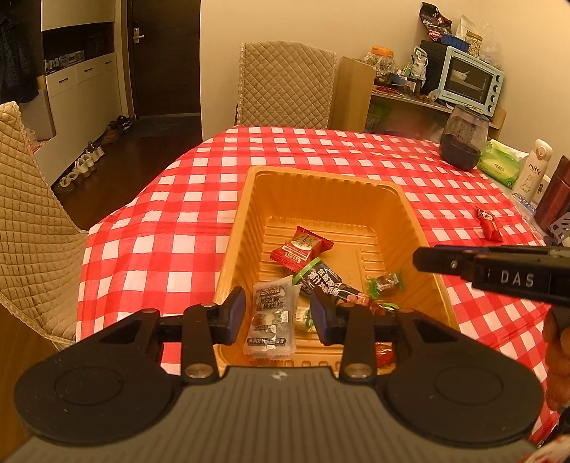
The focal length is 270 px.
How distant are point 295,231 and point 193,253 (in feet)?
0.452

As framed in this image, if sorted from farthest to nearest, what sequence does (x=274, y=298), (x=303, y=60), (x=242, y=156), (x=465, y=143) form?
(x=303, y=60) → (x=465, y=143) → (x=242, y=156) → (x=274, y=298)

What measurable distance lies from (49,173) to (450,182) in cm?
232.0

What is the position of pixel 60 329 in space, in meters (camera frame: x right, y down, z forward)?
(-0.592, 0.264, 0.500)

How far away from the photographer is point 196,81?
8.168 ft

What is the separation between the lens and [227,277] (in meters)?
0.222

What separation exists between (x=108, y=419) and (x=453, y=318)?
257mm

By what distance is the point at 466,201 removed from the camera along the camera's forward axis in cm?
49.1

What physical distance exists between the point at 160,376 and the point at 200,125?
112.20 inches

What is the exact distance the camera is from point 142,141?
2.233m

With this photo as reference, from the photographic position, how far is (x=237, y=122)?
3.798ft

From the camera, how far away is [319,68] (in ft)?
3.468

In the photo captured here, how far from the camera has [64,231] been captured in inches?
26.49

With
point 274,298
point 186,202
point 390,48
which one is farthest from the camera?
point 390,48

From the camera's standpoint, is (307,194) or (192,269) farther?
(307,194)

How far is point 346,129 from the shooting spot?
4.130 feet

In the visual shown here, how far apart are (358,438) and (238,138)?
1.993 ft

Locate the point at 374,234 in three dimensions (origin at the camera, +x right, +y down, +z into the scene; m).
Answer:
(0.130, 0.005, 0.377)

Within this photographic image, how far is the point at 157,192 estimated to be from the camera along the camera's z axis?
404 mm

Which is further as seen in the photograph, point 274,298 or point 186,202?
point 186,202

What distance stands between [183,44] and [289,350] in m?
3.055

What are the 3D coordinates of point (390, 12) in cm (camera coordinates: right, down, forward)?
(57.6, -117.1, 102.0)

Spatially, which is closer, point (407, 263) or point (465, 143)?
point (407, 263)
